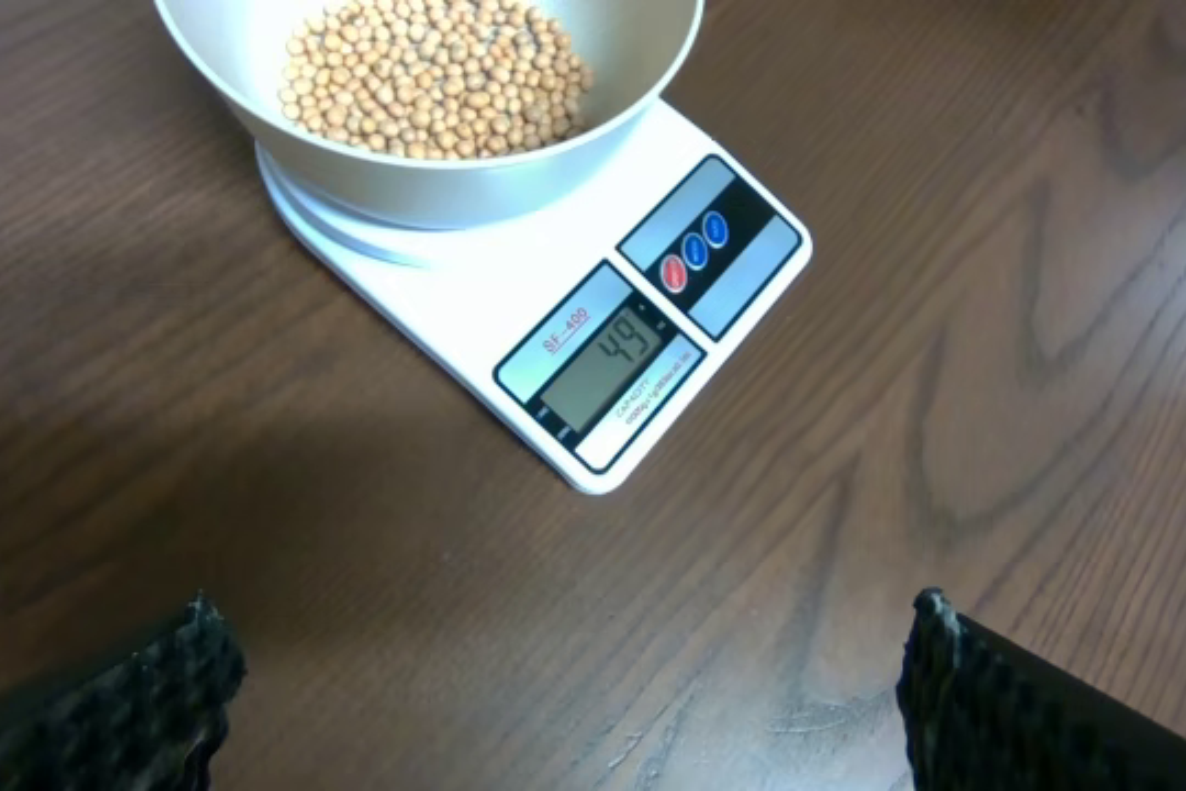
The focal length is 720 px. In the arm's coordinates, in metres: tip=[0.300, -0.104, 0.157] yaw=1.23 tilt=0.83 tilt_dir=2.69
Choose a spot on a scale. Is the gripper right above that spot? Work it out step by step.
Scale: at (583, 306)
Where the gripper would land: (516, 663)
Offset right in the image ≈ 0.019 m
Offset up in the image ≈ 0.128 m
Image right, in the arm's axes = (cos(yaw), sin(yaw)) = (cos(1.23), sin(1.23)) = (0.334, 0.942)
Image up, in the arm's axes = (-sin(yaw), cos(yaw)) = (-0.942, 0.334)
Move = offset right · image right + offset up · image up = 0.019 · (0.334, 0.942) + 0.128 · (-0.942, 0.334) = (-0.114, 0.061) m
Goal = tip + move = (0.300, -0.104) + (-0.114, 0.061) = (0.186, -0.043) m
Distance to move = √((-0.114)² + 0.061²) = 0.129 m
Lined up (within 0.02 m)? 0.129 ≥ 0.02, so no
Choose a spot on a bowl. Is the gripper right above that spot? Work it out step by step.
Bowl: at (631, 34)
Where the gripper would land: (516, 663)
Offset right in the image ≈ 0.030 m
Offset up in the image ≈ 0.212 m
Image right, in the arm's axes = (cos(yaw), sin(yaw)) = (cos(1.23), sin(1.23)) = (0.334, 0.942)
Image up, in the arm's axes = (-sin(yaw), cos(yaw)) = (-0.942, 0.334)
Move = offset right · image right + offset up · image up = 0.030 · (0.334, 0.942) + 0.212 · (-0.942, 0.334) = (-0.190, 0.099) m
Goal = tip + move = (0.300, -0.104) + (-0.190, 0.099) = (0.110, -0.005) m
Distance to move = √((-0.190)² + 0.099²) = 0.214 m
Lined up (within 0.02 m)? 0.214 ≥ 0.02, so no
